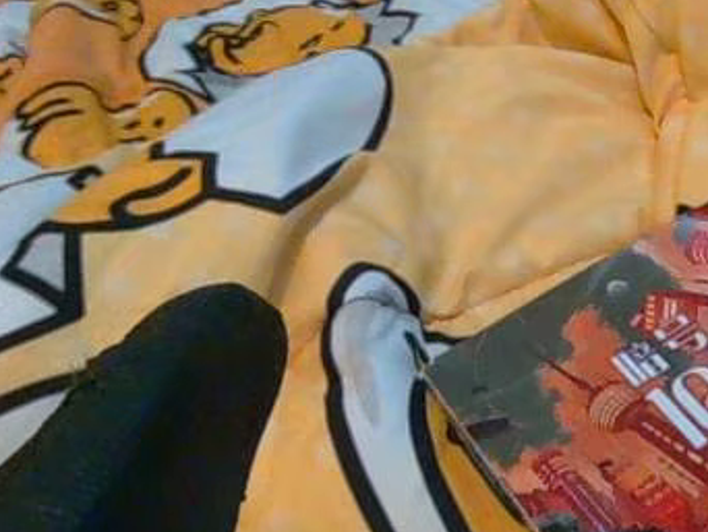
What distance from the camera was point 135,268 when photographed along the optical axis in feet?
0.98

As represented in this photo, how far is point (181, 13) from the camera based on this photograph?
0.66 m

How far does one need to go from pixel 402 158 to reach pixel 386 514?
17.7 centimetres

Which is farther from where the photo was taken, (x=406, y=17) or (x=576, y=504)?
(x=406, y=17)

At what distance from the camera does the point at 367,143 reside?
14.60 inches

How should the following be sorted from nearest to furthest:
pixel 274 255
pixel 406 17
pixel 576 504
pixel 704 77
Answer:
pixel 576 504
pixel 274 255
pixel 704 77
pixel 406 17

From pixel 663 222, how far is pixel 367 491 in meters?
0.16

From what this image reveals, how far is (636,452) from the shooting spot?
0.25m

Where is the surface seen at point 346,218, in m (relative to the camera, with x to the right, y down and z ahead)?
(-0.002, -0.018, 0.327)

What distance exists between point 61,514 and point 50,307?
0.775 ft

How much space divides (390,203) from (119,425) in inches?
10.82

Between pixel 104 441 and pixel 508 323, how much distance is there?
0.765 ft

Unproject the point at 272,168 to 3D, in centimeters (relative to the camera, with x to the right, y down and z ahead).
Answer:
(-3.0, -3.6, 32.7)

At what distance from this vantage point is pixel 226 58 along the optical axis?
58.3cm

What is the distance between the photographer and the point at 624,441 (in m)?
0.25

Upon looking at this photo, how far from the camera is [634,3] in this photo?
0.40m

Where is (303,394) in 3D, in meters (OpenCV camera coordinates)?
(-0.016, 0.042, 0.278)

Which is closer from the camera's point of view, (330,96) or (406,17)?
(330,96)

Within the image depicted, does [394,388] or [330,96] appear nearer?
[394,388]

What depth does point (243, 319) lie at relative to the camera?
0.319 feet

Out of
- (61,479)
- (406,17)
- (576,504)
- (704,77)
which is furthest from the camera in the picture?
(406,17)

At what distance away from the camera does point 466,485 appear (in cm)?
24.7

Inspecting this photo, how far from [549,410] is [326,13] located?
1.414 ft
